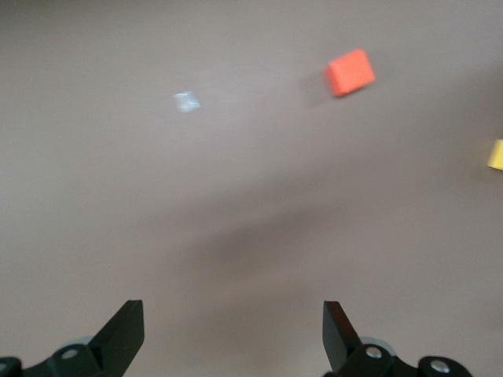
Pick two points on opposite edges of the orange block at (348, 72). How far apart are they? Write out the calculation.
Real span: about 5.3 cm
Edges: (341, 56), (356, 89)
Apparent span = sqrt((356 - 341)^2 + (89 - 56)^2) = 36 px
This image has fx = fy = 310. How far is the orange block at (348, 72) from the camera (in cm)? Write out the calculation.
Distance from the camera = focal length * real span / apparent span = 310 * 5.3 / 36 = 45.6 cm
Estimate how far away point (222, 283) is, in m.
0.552
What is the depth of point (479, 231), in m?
0.556
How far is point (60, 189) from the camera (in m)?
0.512
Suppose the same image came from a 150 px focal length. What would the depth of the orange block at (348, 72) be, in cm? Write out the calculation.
Distance from the camera = focal length * real span / apparent span = 150 * 5.3 / 36 = 22.1 cm
